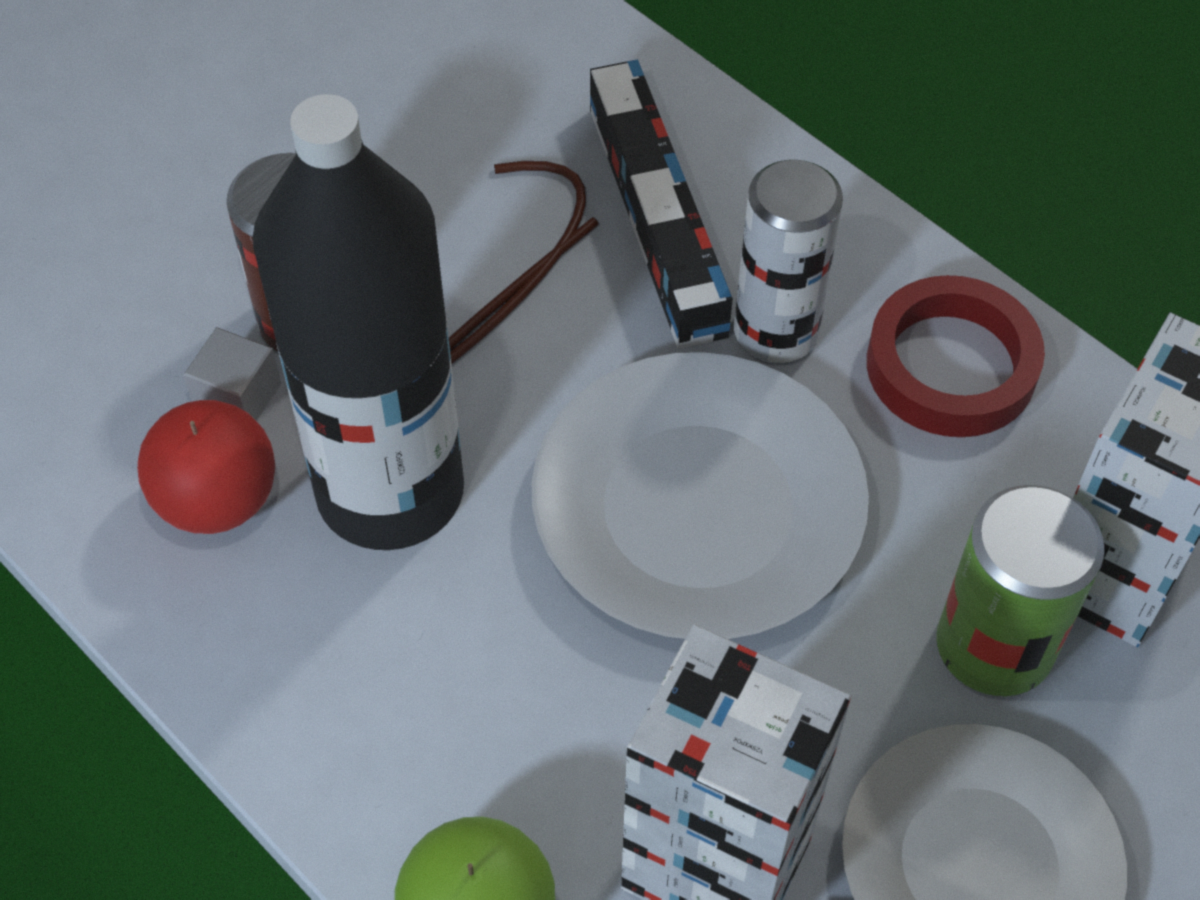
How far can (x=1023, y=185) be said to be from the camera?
2346 millimetres

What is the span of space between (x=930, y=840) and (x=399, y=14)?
2.246 feet

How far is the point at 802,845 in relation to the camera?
35.48 inches

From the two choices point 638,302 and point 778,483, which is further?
point 638,302

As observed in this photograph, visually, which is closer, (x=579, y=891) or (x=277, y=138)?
(x=579, y=891)

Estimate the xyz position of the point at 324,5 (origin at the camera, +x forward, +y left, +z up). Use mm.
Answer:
(1286, 195, 314)

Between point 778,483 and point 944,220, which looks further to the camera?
point 944,220

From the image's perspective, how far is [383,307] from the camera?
0.862 m

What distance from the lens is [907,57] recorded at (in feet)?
8.100

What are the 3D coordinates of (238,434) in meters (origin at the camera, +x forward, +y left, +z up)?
(1.012, 0.201, 0.009)

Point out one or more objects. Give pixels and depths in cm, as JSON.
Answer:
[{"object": "box", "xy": [1146, 485], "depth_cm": 90.4}, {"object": "cube", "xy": [233, 372], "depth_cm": 106.7}]

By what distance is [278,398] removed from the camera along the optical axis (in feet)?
3.622

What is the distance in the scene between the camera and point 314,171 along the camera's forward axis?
81.7 centimetres

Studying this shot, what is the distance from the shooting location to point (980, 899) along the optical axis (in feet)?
3.061

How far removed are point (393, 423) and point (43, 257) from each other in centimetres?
35.0

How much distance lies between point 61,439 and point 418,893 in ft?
1.271

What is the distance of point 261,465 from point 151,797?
0.981 meters

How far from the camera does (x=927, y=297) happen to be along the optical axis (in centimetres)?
111.8
